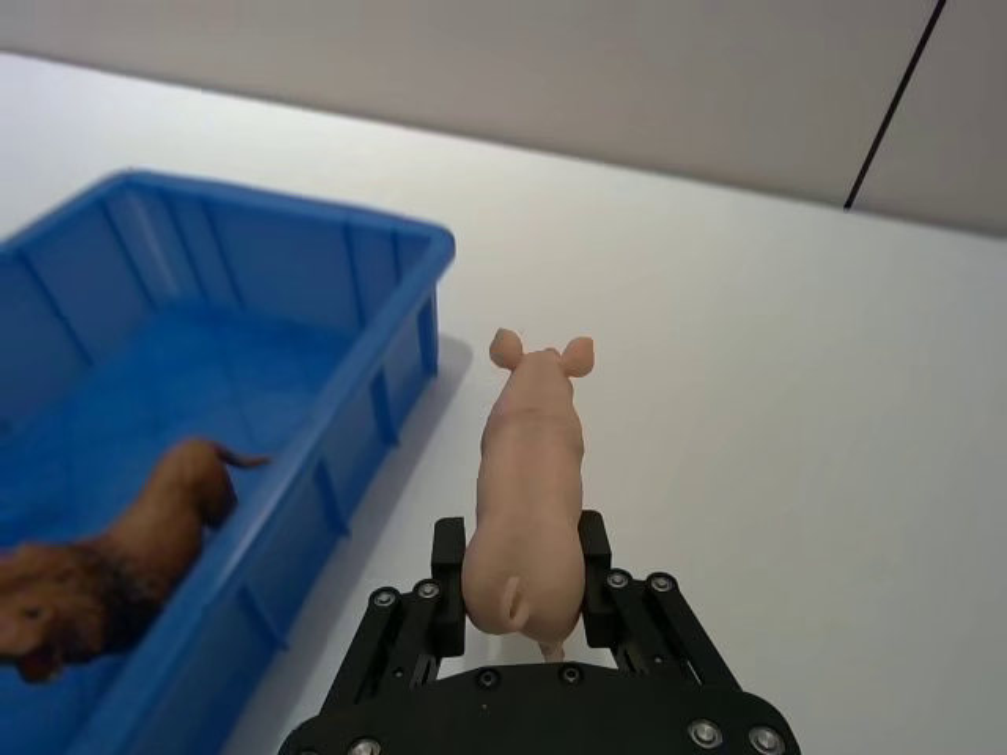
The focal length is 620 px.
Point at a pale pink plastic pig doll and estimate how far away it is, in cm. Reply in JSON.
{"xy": [532, 447], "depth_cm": 16.7}
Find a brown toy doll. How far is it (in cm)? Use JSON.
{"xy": [126, 567], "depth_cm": 16.9}
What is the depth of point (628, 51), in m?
0.428
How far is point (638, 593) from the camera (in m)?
0.145
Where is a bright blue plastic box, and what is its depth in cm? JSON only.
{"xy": [378, 238], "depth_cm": 27.8}
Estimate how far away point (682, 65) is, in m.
0.423
